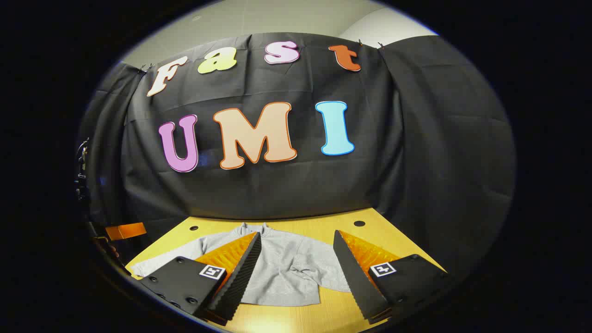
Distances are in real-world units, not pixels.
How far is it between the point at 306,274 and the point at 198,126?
2.729 feet

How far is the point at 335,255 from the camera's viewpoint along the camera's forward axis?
1.390 ft

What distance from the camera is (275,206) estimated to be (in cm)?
70.1

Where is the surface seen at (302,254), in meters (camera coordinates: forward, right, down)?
(0.420, 0.021, 0.315)

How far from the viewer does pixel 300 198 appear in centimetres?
70.5

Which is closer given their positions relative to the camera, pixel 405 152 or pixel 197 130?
pixel 197 130

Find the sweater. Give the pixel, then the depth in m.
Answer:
(282,273), 0.342 m

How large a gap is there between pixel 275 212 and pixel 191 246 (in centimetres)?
45.5

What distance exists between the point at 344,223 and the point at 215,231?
615 mm

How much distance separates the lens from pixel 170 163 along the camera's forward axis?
0.58 meters

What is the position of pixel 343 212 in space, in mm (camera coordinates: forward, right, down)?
(732, 251, 255)

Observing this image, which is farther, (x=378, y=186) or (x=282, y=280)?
(x=378, y=186)

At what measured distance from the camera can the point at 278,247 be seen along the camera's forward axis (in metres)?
0.46

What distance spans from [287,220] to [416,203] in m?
0.80

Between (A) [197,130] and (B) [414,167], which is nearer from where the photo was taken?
(A) [197,130]

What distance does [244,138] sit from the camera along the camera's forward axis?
649 mm

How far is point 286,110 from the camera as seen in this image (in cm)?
66.1

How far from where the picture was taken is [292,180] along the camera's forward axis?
27.39 inches
